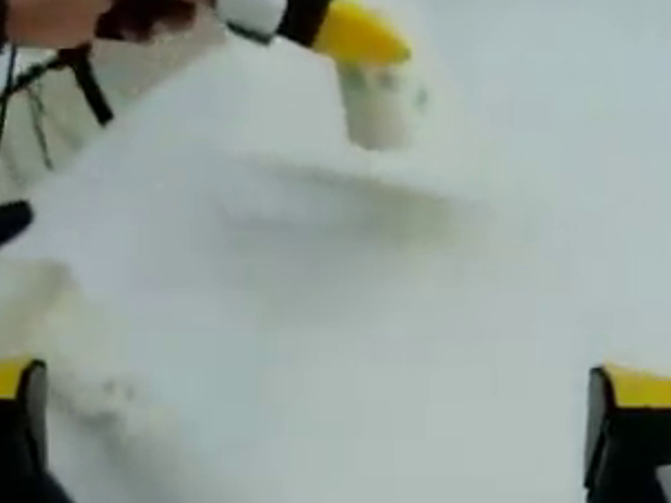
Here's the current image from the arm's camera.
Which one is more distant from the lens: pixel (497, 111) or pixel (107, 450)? Pixel (497, 111).
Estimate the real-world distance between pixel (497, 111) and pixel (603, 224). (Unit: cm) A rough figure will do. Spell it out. Eighteen centimetres.
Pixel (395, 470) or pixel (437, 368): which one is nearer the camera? Pixel (395, 470).
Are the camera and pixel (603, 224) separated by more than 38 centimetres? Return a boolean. False
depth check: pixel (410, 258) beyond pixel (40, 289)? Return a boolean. True
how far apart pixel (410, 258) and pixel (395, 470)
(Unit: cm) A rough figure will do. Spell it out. Fifteen centimetres.
